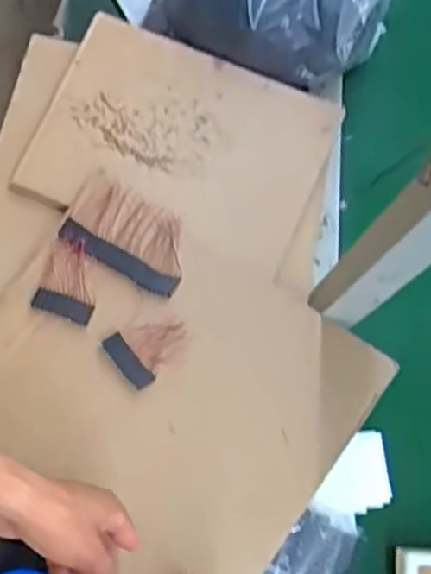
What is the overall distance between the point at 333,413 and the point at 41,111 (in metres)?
0.442

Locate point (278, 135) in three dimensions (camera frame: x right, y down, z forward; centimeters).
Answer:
(5.8, -15.2, 74.0)

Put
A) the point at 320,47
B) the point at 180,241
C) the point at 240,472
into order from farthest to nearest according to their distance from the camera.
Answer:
the point at 320,47 > the point at 180,241 > the point at 240,472

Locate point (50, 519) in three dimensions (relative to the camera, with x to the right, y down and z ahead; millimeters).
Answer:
(-115, 163, 427)

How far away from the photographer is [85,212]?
2.141ft

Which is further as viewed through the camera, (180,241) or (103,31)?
(103,31)

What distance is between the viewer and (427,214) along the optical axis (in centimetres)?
50.3

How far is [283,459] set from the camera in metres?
0.617

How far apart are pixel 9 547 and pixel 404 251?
43.2cm

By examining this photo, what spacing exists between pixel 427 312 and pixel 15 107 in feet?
1.577

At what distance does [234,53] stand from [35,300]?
1.127 ft

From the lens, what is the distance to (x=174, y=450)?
1.996 ft

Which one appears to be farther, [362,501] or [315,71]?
[315,71]

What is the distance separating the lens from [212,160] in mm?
720

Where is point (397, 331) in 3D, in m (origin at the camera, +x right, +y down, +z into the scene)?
(0.179, 0.051, 0.710)

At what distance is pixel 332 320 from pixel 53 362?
0.277m

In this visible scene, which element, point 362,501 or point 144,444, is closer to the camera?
point 144,444

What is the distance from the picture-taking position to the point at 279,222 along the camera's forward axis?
0.701m

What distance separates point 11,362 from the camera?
0.605 metres

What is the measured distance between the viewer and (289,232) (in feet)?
2.295

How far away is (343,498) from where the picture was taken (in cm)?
66.7

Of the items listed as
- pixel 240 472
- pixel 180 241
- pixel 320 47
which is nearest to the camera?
pixel 240 472

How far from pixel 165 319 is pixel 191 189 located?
146 mm
